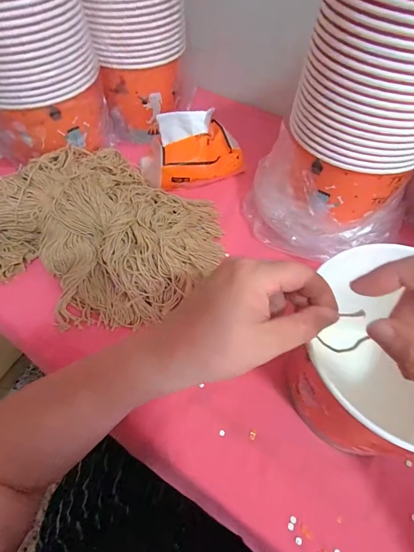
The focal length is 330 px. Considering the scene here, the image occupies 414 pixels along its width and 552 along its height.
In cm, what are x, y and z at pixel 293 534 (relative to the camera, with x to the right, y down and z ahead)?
(7.3, 22.0, 27.8)

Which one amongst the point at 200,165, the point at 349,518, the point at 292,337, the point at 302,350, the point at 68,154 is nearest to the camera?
the point at 292,337

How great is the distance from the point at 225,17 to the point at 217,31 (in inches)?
1.22

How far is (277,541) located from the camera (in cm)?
28.0

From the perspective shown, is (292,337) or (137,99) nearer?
(292,337)

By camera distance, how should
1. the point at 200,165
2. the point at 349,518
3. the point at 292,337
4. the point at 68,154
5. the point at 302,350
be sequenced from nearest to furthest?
the point at 292,337
the point at 349,518
the point at 302,350
the point at 68,154
the point at 200,165

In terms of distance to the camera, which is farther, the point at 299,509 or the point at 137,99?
the point at 137,99

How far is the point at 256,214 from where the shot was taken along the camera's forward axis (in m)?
0.47

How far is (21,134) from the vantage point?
0.43 metres

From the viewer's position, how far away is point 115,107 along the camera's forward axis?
0.53 m

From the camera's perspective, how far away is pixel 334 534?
27.9 centimetres

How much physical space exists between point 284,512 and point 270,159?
389mm

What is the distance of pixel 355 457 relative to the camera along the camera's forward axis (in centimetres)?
31.2

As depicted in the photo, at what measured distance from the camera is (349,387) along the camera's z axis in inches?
13.44

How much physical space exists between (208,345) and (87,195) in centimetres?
26.2

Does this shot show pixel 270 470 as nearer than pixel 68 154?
Yes

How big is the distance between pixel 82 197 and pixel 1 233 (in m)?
0.13

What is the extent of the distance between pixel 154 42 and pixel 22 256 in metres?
0.36

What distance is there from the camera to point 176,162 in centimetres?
46.9

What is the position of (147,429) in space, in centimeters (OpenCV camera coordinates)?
(-6.0, 15.6, 33.2)

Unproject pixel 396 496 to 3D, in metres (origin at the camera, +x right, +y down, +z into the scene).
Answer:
(0.171, 0.198, 0.295)

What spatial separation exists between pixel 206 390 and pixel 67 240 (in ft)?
0.78

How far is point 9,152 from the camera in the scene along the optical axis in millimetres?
459
